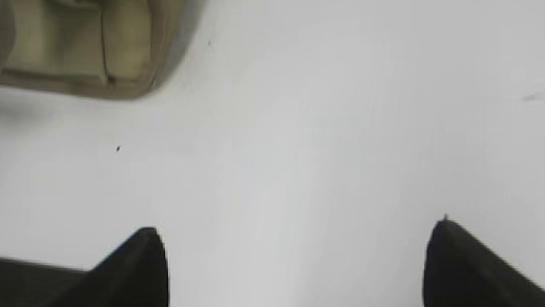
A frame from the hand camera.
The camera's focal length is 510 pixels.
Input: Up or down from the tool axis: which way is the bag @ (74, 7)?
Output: You'd move up.
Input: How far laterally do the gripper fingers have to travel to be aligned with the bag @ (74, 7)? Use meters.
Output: About 0.124 meters left, I think.
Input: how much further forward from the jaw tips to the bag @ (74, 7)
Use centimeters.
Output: About 21.1 centimeters, forward only.
